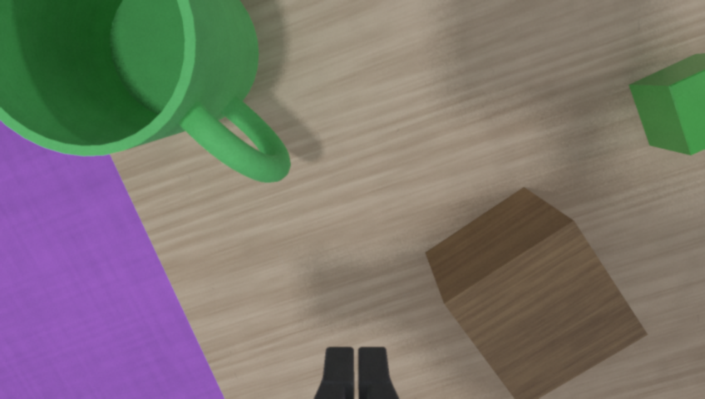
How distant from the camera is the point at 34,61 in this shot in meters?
0.167

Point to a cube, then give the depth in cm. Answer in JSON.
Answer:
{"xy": [673, 105], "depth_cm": 19.7}

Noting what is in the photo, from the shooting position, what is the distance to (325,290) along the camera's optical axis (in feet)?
0.821

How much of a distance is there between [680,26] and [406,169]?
0.135 metres

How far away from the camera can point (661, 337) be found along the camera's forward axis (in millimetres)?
254

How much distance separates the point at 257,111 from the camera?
0.229 metres

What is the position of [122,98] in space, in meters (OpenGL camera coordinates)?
(-0.100, 0.044, -0.214)

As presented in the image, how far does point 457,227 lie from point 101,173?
0.573ft

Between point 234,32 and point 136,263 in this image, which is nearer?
point 234,32

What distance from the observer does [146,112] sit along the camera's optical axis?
0.221m

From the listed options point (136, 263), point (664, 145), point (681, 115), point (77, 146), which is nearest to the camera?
point (77, 146)

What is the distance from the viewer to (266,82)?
226mm

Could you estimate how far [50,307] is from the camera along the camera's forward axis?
25.5 cm

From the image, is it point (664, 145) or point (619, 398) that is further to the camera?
point (619, 398)

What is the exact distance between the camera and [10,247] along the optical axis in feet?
0.812

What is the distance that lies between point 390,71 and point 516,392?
5.77 inches

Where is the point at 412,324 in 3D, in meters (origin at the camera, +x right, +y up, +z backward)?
(0.031, -0.065, -0.254)

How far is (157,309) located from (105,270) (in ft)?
0.107

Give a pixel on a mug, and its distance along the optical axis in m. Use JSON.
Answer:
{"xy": [131, 74], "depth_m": 0.222}
